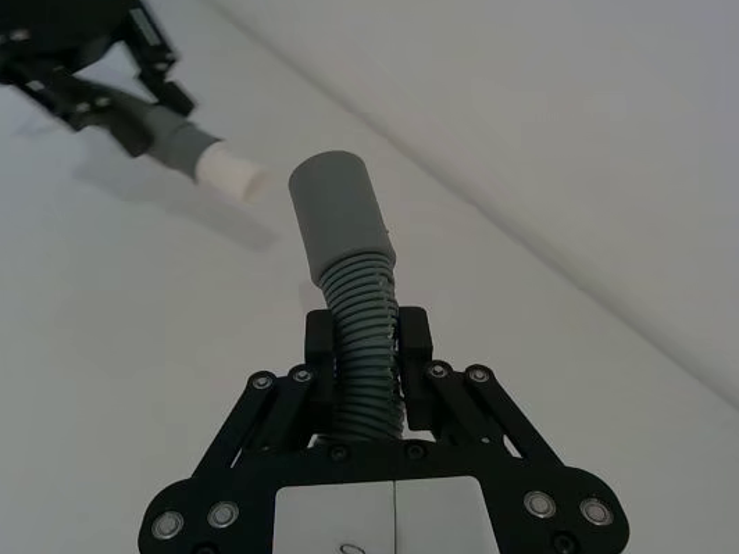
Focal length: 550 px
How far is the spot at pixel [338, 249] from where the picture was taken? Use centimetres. 16.5 centimetres.
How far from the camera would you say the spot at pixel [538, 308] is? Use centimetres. 33.1 centimetres.
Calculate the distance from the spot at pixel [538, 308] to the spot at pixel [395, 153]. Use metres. 0.168 metres.
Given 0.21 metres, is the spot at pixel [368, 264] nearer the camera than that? Yes.
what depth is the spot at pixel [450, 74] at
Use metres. 0.366 metres.
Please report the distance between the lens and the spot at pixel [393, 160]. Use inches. 16.4 inches.
